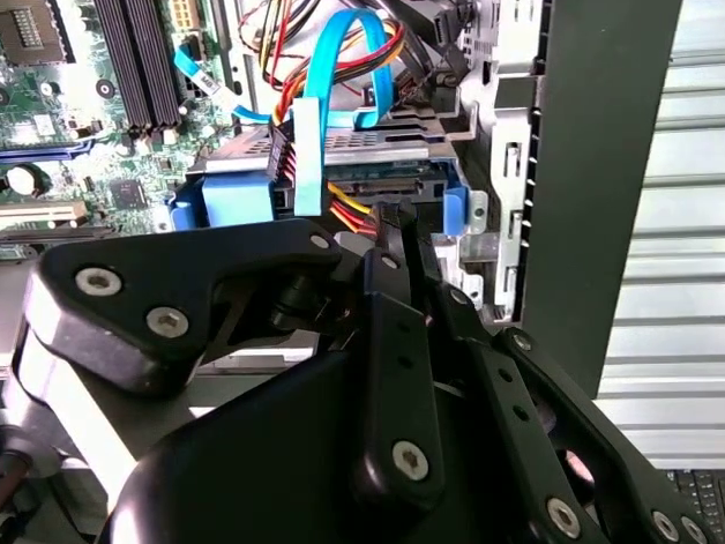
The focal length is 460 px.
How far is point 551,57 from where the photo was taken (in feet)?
0.441

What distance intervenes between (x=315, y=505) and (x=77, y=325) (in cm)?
4.2

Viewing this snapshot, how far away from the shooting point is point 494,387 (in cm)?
8.9

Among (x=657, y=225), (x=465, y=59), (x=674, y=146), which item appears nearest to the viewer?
(x=465, y=59)

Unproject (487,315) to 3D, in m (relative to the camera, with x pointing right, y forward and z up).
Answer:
(0.052, 0.190, -0.018)

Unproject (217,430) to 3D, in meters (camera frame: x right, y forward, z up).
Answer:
(-0.020, 0.064, -0.022)

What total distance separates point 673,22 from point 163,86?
27.4 cm

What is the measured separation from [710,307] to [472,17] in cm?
30.8

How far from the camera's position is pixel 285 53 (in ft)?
0.934

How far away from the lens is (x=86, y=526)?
178.1cm

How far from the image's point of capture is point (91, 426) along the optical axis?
0.216 feet

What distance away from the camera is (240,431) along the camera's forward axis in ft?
0.213

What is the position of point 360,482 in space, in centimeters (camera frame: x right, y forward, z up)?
(0.0, 6.2, -2.9)

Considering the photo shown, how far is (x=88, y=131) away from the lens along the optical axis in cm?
31.2

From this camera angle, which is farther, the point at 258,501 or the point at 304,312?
the point at 304,312

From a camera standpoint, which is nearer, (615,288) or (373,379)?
(373,379)

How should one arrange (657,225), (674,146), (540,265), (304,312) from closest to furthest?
(304,312) < (540,265) < (674,146) < (657,225)

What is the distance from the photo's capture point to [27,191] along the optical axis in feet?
1.082

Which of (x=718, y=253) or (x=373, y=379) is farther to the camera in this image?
(x=718, y=253)

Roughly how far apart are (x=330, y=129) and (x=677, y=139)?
0.802ft

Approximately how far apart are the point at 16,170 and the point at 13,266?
0.267 feet

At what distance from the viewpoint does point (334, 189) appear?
6.80 inches

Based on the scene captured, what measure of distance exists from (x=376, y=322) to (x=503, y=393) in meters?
0.028
